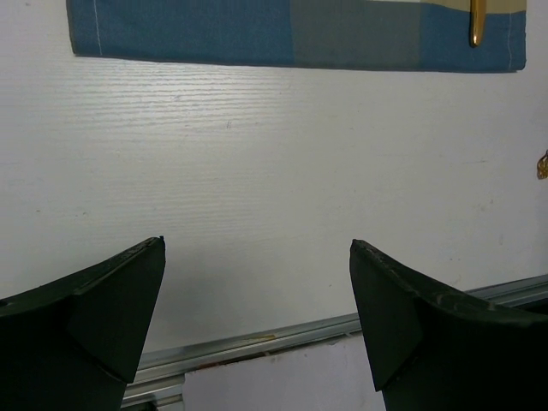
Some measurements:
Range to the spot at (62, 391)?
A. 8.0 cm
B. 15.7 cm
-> A
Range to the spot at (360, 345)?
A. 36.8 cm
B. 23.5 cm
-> A
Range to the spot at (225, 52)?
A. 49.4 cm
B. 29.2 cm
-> B
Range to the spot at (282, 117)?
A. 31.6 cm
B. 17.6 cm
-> A
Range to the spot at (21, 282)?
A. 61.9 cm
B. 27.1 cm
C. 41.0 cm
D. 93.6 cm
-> B
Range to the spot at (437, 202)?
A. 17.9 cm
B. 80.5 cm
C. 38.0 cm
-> C
